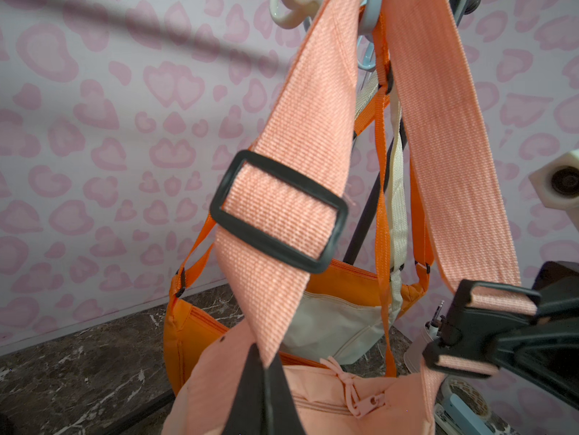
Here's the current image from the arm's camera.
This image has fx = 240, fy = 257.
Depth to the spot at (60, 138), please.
14.8 inches from the camera.
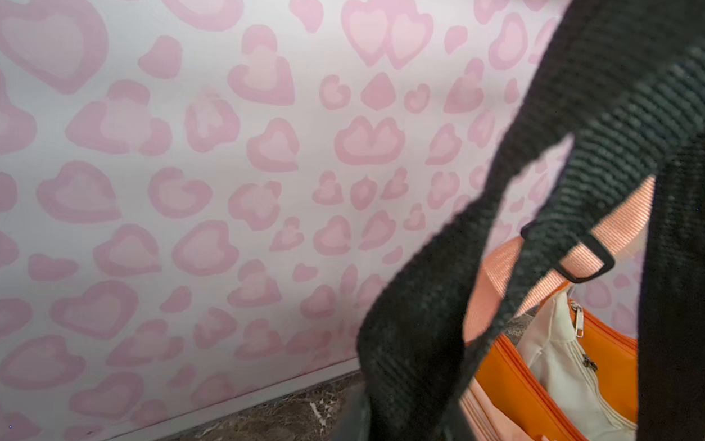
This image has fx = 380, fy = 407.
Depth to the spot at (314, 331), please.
24.3 inches from the camera.
